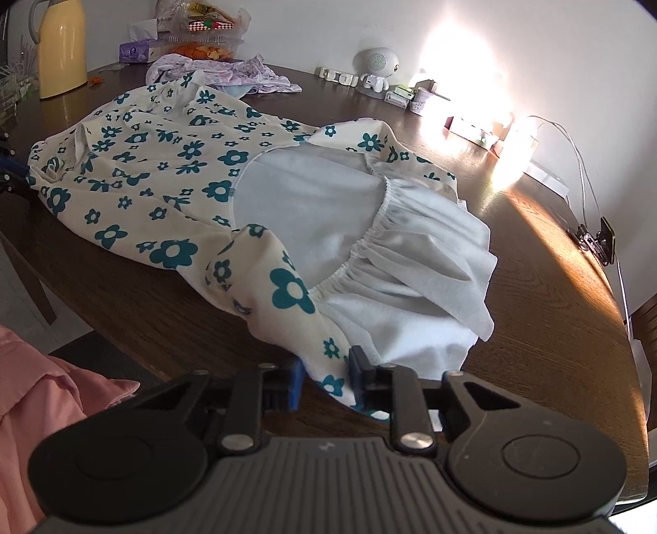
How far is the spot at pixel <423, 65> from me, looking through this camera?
24 in.
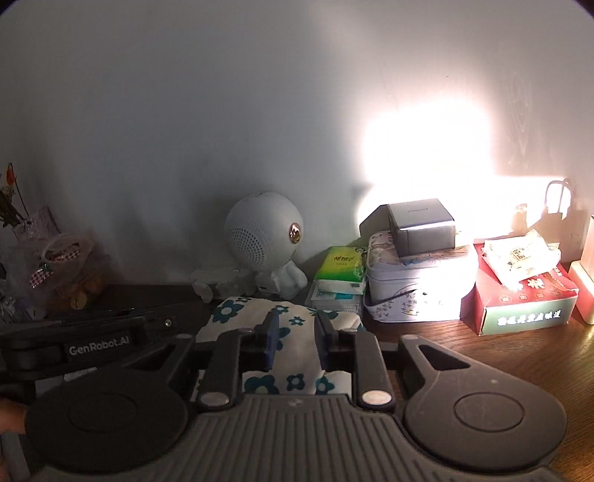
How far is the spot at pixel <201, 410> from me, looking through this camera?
2 in.
